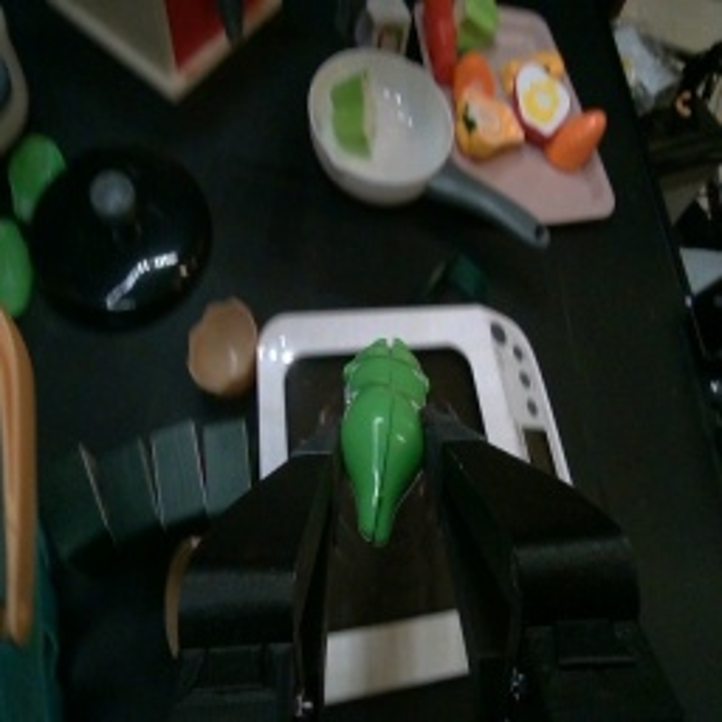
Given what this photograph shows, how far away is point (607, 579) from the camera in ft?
0.24

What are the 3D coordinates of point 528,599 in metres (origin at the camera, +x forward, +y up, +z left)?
(0.071, -0.028, -0.027)

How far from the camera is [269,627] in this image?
0.07m

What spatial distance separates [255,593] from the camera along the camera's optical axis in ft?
0.23

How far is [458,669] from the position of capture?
20.7 cm

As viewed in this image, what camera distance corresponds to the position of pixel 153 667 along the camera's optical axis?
198mm

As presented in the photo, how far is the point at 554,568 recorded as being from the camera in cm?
7.2

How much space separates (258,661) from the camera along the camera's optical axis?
69 mm

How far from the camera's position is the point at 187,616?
2.72 inches

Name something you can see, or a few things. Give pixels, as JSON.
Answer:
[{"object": "white bowl", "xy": [376, 119]}]
